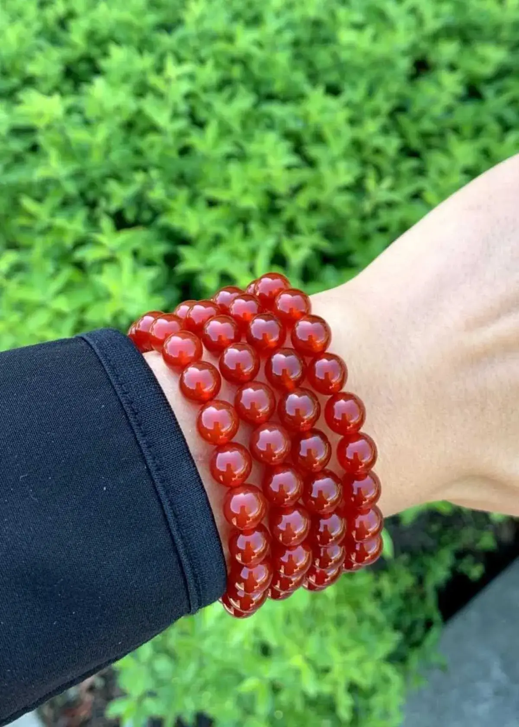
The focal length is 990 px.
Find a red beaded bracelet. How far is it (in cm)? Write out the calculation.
Pixel: (282, 438)
Endpoints: (227, 287), (323, 587)
Size in pixels = √((323 − 227)² + (587 − 287)²) = 315 px
True size ≈ 6.3 cm
Distance = focal length × true size ÷ size in pixels = 990 × 6.3 ÷ 315 = 19.8 cm
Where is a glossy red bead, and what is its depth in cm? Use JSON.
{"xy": [311, 451], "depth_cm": 19.8}
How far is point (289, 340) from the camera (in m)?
0.211
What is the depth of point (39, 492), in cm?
17.4
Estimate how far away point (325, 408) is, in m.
0.204
